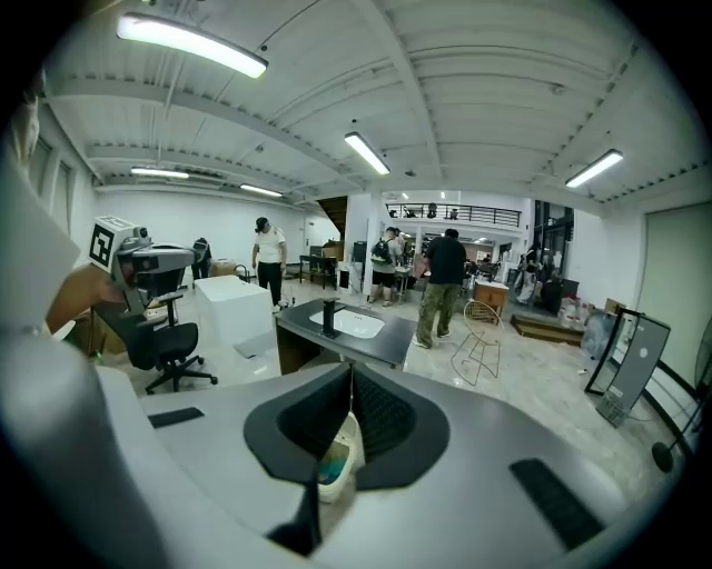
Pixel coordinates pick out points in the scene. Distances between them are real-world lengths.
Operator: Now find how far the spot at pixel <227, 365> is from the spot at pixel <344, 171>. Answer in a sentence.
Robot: The distance of the spot at pixel <344, 171> from the spot at pixel <227, 365> is about 393 centimetres.
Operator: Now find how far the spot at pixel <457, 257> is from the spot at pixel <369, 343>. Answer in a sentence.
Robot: The distance of the spot at pixel <369, 343> from the spot at pixel <457, 257> is about 171 centimetres.
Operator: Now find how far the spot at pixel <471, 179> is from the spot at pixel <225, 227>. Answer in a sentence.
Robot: The distance of the spot at pixel <225, 227> from the spot at pixel <471, 179> is about 628 centimetres.
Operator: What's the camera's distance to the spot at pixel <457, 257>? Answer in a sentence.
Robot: The spot at pixel <457, 257> sits 188 centimetres from the camera.
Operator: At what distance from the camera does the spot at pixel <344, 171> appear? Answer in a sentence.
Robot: The estimated depth of the spot at pixel <344, 171> from the camera is 328 centimetres.
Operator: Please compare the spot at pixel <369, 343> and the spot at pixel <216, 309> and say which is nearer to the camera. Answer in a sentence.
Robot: Of the spot at pixel <216, 309> and the spot at pixel <369, 343>, the one nearer the lens is the spot at pixel <369, 343>.
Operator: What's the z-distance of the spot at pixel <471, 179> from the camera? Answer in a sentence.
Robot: From the lens, the spot at pixel <471, 179> is about 276 centimetres away.
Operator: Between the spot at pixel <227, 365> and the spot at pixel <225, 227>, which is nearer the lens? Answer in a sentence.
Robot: Looking at the spot at pixel <225, 227> and the spot at pixel <227, 365>, what sits nearer the lens is the spot at pixel <227, 365>.
